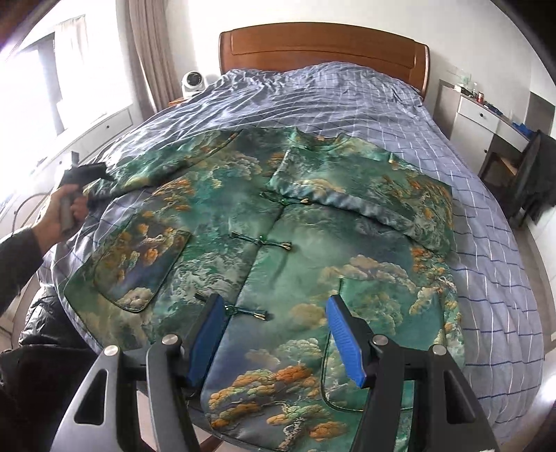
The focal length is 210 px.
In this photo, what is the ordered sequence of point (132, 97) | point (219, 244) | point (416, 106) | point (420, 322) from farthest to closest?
1. point (132, 97)
2. point (416, 106)
3. point (219, 244)
4. point (420, 322)

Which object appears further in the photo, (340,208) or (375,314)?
(340,208)

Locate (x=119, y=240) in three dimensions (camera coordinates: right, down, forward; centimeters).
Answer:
(-25.7, -0.2, 28.5)

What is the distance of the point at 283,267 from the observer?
242 millimetres

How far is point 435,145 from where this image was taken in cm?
55.8

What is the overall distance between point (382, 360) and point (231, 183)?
0.355 meters

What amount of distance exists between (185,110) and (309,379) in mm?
1163

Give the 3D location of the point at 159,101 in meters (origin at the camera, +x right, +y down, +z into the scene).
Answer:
(-1.250, -1.515, 1.686)

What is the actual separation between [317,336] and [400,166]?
0.361 m

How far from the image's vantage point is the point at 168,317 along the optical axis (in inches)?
8.12

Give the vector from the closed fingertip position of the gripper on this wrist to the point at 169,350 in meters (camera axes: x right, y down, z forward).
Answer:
(-0.041, 0.005, -0.063)

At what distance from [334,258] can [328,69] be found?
1484 mm

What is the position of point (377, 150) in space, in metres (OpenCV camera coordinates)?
(0.237, -0.210, 0.422)

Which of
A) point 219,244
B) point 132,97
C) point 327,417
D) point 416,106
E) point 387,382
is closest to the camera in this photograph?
point 387,382

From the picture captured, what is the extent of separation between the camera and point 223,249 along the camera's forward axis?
0.870 feet

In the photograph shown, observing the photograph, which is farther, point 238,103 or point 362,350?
point 238,103

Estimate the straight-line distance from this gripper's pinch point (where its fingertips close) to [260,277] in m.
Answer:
0.108

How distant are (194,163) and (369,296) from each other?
1.330 ft

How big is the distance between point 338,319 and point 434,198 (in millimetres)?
347

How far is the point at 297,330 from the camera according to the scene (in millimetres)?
194

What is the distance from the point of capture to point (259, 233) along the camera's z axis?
0.920 feet

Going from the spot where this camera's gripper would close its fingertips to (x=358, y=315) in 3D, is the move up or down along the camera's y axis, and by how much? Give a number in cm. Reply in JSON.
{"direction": "down", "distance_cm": 3.8}

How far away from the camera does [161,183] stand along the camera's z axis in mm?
394

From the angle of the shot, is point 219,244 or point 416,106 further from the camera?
point 416,106

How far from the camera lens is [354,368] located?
0.067m

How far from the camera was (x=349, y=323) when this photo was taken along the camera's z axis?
0.086 metres

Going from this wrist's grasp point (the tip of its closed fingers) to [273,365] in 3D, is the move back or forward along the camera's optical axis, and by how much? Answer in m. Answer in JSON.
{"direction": "forward", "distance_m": 0.046}
